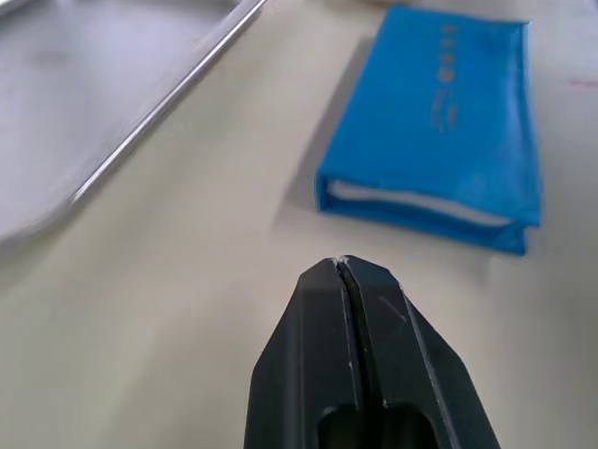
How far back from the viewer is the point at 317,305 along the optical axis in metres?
0.071

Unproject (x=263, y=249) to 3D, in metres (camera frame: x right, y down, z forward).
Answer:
(-0.014, 0.010, 0.169)

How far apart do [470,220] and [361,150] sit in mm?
50

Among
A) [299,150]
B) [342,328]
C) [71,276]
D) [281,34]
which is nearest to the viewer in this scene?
[342,328]

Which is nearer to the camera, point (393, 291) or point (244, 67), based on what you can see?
point (393, 291)

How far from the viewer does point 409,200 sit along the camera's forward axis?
0.543ft

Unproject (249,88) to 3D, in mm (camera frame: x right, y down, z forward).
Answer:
(-28, -77, 248)

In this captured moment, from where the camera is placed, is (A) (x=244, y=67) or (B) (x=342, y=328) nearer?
(B) (x=342, y=328)

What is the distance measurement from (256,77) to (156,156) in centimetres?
8.5

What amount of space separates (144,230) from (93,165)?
0.157ft

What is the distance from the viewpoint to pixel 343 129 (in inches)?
7.40

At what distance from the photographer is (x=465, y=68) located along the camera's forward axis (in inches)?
8.94

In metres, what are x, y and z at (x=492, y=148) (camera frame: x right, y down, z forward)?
(0.080, -0.032, 0.181)

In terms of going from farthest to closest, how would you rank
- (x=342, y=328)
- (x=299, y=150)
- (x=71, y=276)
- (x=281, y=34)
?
1. (x=281, y=34)
2. (x=299, y=150)
3. (x=71, y=276)
4. (x=342, y=328)

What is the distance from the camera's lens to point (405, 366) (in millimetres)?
60

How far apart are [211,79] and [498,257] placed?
0.183m

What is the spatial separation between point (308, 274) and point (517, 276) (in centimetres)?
11.3

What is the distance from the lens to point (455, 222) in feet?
0.544

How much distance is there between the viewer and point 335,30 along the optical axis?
30.1cm

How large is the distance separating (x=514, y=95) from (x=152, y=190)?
0.574 ft

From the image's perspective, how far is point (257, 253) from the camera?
0.168 meters

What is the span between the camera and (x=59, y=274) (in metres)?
0.160
